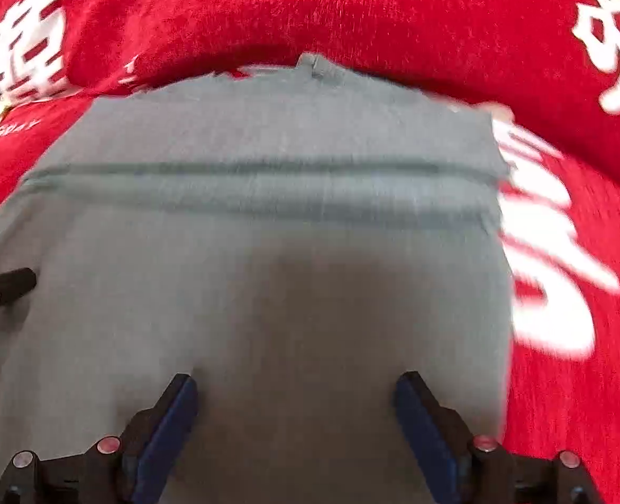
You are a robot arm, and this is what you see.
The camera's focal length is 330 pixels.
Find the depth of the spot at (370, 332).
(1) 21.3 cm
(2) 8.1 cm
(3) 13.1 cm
3
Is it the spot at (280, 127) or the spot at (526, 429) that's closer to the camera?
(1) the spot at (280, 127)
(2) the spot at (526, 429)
2
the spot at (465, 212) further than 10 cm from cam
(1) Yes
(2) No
1
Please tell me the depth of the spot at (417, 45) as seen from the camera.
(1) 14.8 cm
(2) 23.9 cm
2
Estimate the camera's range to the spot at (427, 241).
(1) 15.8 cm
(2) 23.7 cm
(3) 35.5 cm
1
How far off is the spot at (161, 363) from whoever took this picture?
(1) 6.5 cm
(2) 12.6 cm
2
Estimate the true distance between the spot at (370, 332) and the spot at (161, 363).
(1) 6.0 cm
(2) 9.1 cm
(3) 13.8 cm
2
